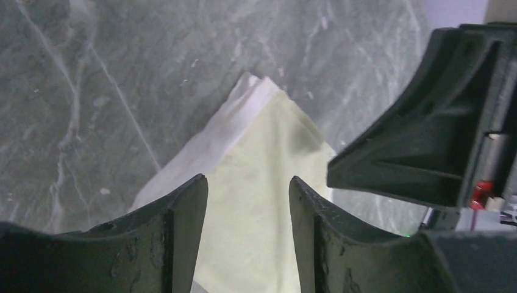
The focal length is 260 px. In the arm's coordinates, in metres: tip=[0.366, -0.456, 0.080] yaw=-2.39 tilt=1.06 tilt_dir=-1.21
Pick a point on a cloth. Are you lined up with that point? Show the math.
Cloth: pixel (266, 146)
Spot straight below the gripper: (206, 174)
Gap right in the image ≈ 0.054 m
Gap up in the image ≈ 0.022 m
Image right, in the arm's axes = (cos(yaw), sin(yaw)) = (cos(-2.39), sin(-2.39)) = (-0.731, -0.683)
Image up, in the arm's axes = (-sin(yaw), cos(yaw)) = (0.683, -0.731)
Move = gap right * image right + gap up * image up = 0.054 * (-0.731, -0.683) + 0.022 * (0.683, -0.731) = (-0.024, -0.053) m
New position = tip + move = (0.366, -0.456) + (-0.024, -0.053) = (0.342, -0.509) m
Length of the move = sqrt((-0.024)^2 + (-0.053)^2) = 0.058 m
Lined up (within 0.02 m)? 0.058 >= 0.02, so no
